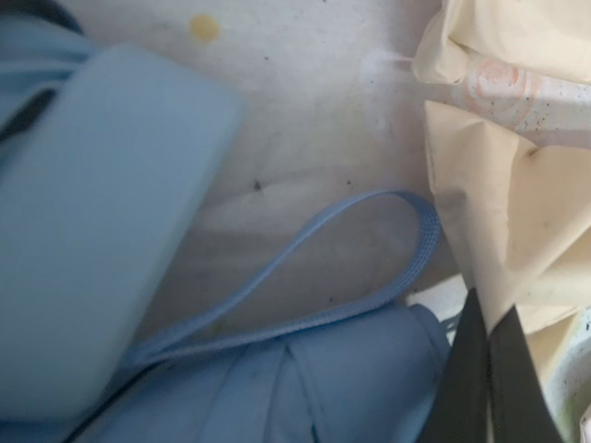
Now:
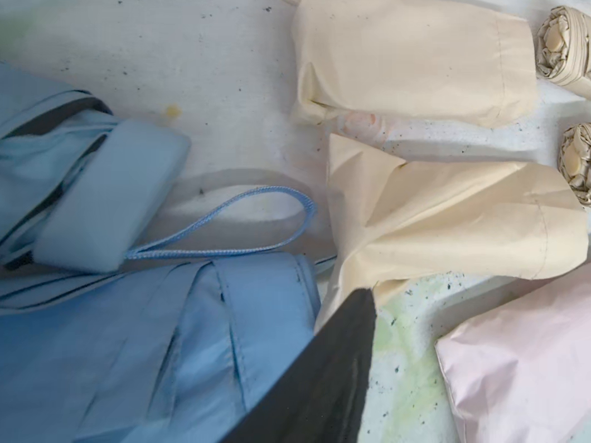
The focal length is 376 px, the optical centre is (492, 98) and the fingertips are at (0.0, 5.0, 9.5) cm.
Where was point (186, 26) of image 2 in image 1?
out of view
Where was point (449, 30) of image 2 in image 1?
out of view
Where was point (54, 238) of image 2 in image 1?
out of view
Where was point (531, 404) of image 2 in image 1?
out of view
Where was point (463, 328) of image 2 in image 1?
out of view
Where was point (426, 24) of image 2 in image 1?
out of view
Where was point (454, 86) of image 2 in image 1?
out of view
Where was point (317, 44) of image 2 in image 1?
out of view
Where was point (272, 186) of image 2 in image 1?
[379, 190]
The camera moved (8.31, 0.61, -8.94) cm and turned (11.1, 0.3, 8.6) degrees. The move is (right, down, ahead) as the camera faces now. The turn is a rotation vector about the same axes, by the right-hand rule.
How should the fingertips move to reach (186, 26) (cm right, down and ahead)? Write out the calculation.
Same point in image 1: out of view, so can't triangulate
Depth by eye ~ 19.4 cm
Right of the camera ~ -15.8 cm
Down from the camera ~ -3.5 cm
Offset = (right, down, depth) - fingertips = (-15.8, -3.5, 19.4) - (0.0, 5.0, 9.5) = (-15.8, -8.5, 9.9) cm
Is that point where the fingertips would close? no
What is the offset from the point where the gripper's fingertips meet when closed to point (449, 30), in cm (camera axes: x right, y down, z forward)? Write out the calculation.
Same point in image 1: out of view, so can't triangulate
Depth by eye ~ 25.0 cm
Right of the camera ~ -2.9 cm
Down from the camera ~ -4.2 cm
Offset = (right, down, depth) - fingertips = (-2.9, -4.2, 25.0) - (0.0, 5.0, 9.5) = (-2.9, -9.2, 15.5) cm
Is that point where the fingertips would close? no
